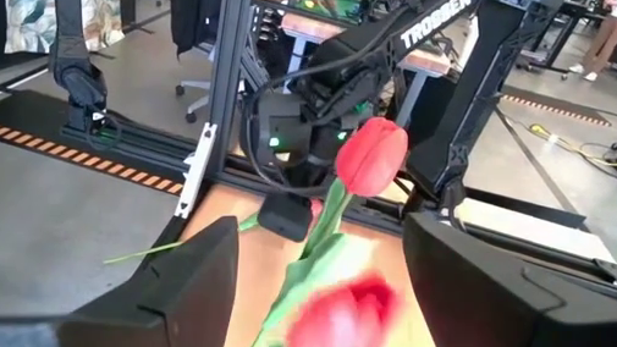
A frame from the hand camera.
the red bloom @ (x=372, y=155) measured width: 46 mm
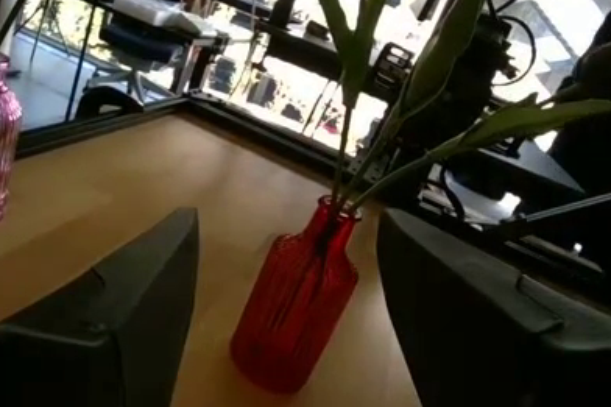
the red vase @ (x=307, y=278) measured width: 58 mm
